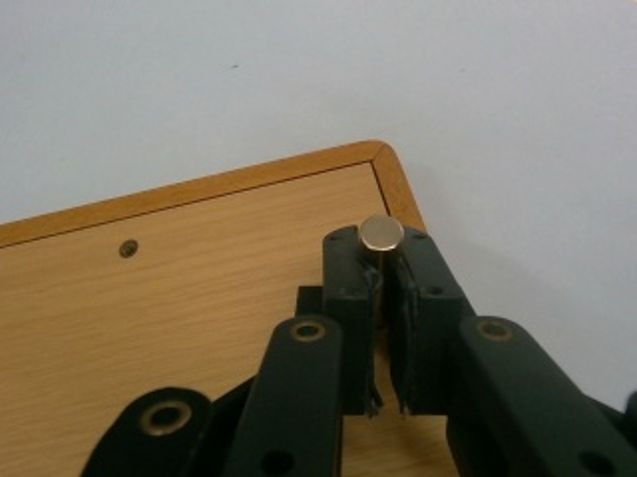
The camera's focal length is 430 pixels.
Q1. Along the camera's depth axis, how much farther is the spot at pixel <486, 287> than the small round metal pin at <381, 233>? Use a full sentence.
A1. Relative to the small round metal pin at <381, 233>, the spot at pixel <486, 287> is further back by 4.2 cm.

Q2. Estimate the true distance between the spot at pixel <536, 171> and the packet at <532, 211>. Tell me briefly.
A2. No packet in view, so I can't say.

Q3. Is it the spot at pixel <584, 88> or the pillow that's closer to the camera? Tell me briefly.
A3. I don't see the pillow anywhere in the frame.

Q4. From the camera, how far is the spot at pixel <96, 150>? Use a full sentence.
A4. The spot at pixel <96, 150> is at a depth of 18.8 cm.

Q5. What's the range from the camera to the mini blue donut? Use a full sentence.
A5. This image doesn't seem to have a mini blue donut in it.

